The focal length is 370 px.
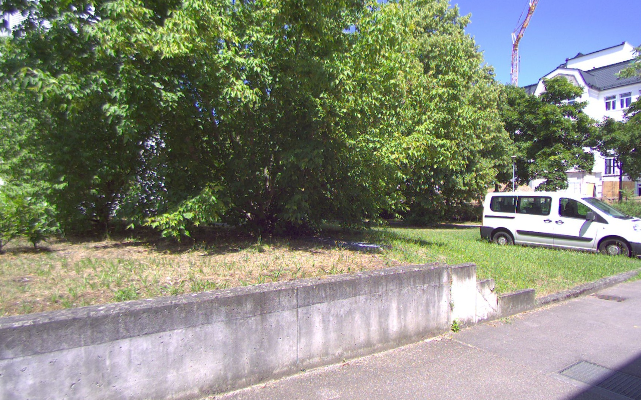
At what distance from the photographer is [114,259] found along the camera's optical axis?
4.16 meters

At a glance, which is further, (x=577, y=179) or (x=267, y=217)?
(x=577, y=179)

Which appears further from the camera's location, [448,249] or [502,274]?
[448,249]

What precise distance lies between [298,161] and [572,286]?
5.26 meters

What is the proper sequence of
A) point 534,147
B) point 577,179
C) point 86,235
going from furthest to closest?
1. point 577,179
2. point 534,147
3. point 86,235

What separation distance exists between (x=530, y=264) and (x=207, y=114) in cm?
688

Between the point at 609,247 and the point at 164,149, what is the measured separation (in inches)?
450

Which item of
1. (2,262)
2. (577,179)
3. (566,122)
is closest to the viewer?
(2,262)

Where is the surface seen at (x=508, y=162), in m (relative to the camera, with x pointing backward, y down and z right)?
(-26.23, -2.57, 13.38)

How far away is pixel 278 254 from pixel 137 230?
3.86 m

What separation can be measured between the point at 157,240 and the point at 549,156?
85.5 ft

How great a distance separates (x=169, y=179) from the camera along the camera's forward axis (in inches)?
227

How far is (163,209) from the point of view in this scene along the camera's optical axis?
5.07 metres

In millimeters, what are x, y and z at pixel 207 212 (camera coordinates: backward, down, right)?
(-5136, 166, -1584)

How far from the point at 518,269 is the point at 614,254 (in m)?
4.40

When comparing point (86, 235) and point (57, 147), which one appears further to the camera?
point (86, 235)

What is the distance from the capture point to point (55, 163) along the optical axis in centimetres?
593

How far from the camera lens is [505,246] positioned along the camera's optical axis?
1017cm

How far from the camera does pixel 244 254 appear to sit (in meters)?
4.59

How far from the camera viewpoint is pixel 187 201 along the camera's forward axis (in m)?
5.09

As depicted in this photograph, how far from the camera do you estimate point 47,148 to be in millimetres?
5666

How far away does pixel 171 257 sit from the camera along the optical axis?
4387mm

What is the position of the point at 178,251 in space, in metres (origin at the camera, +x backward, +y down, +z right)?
(-4.97, 0.68, -1.93)
